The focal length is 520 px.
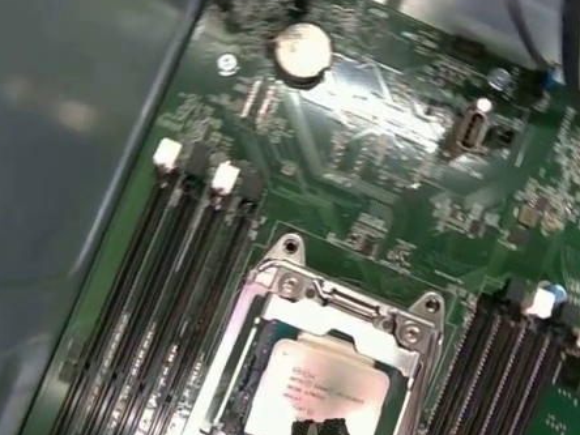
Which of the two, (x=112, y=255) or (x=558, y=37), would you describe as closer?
(x=112, y=255)

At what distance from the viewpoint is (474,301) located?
192 mm

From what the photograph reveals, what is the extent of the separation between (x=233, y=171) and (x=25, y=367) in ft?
0.32

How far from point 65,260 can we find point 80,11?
82 mm

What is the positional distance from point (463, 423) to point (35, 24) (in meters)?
0.18

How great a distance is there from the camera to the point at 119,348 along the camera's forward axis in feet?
0.59

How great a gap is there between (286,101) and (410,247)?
0.232 feet

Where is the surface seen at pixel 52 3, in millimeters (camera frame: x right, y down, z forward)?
(-48, -43, 105)

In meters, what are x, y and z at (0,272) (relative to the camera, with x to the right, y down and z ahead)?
(-0.071, 0.014, 0.126)

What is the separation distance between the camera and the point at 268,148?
0.627 ft

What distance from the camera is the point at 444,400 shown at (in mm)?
186

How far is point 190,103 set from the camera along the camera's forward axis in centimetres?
19.1

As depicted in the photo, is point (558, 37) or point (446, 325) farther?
point (558, 37)

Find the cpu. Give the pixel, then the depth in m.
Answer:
[327, 376], 0.179 m

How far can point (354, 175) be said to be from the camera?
19.2cm

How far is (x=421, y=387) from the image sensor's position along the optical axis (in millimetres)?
187

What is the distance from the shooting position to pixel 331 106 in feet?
0.64
